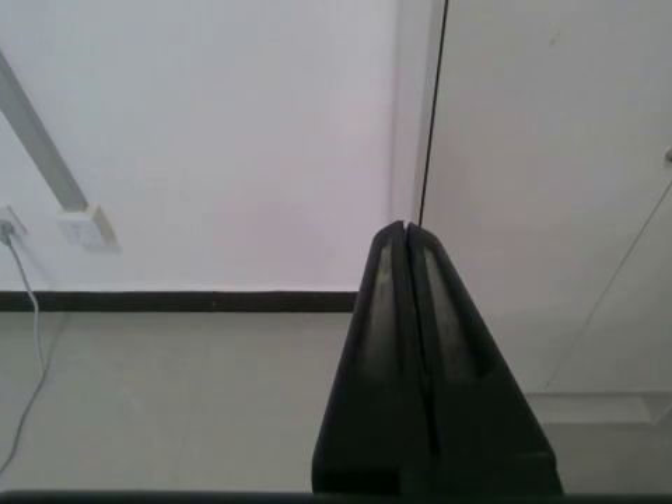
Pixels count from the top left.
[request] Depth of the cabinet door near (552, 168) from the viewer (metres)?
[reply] About 0.371 metres
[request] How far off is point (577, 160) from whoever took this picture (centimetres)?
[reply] About 36.4 centimetres
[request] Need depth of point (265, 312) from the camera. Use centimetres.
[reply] About 92.2 centimetres
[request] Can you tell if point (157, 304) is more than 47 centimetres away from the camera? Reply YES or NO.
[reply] YES
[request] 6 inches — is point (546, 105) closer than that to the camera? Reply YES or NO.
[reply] NO
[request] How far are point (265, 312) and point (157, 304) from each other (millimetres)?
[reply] About 207 millimetres
